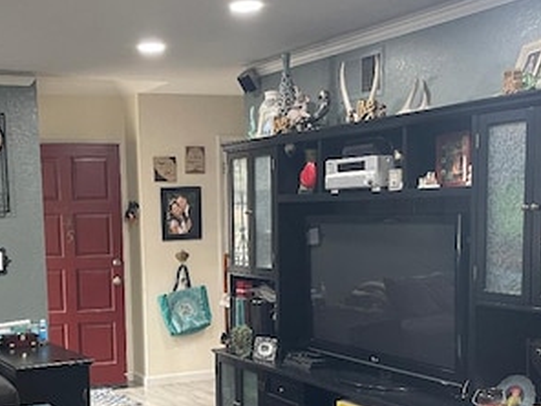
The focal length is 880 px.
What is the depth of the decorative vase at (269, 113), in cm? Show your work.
Opposite edges: (273, 89), (262, 136)
Actual size ~ 28.3 cm
Apparent size = sqrt((273 - 262)**2 + (136 - 89)**2) = 48 px
Depth = focal length * actual size / apparent size = 880 * 28.3 / 48 = 518.8 cm
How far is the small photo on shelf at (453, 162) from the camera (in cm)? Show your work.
Opposite edges: (453, 131), (453, 187)
Actual size ~ 24.2 cm
Apparent size = 187 - 131 = 56 px
Depth = focal length * actual size / apparent size = 880 * 24.2 / 56 = 380.3 cm
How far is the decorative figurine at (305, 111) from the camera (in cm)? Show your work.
Opposite edges: (273, 122), (331, 104)
Actual size ~ 34.2 cm
Apparent size = sqrt((331 - 273)**2 + (122 - 104)**2) = 61 px
Depth = focal length * actual size / apparent size = 880 * 34.2 / 61 = 493.4 cm
